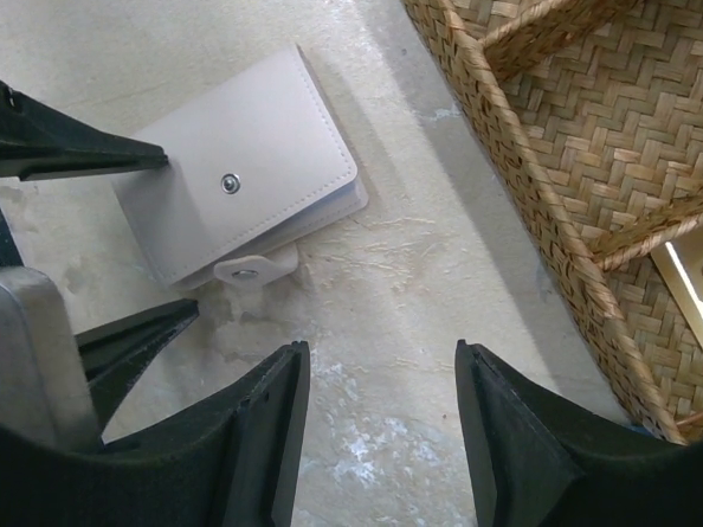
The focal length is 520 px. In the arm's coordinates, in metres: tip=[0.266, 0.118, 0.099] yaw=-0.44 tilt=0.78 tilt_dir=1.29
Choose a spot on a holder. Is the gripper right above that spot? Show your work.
Holder: at (239, 184)
Where the gripper would land: (410, 331)
Error right in the image ~ -0.071 m
Error up in the image ~ 0.066 m
Image right, in the arm's axes = (cos(yaw), sin(yaw)) = (cos(-0.44), sin(-0.44)) = (0.905, -0.426)
Image up, in the arm's axes = (-sin(yaw), cos(yaw)) = (0.426, 0.905)
Move = error right * image right + error up * image up = -0.071 * (0.905, -0.426) + 0.066 * (0.426, 0.905) = (-0.036, 0.090) m
New position = tip + move = (0.266, 0.118) + (-0.036, 0.090) = (0.230, 0.208) m
Distance to move = sqrt((-0.036)**2 + 0.090**2) = 0.097 m
Lined up (within 0.02 m)? 0.097 >= 0.02, so no
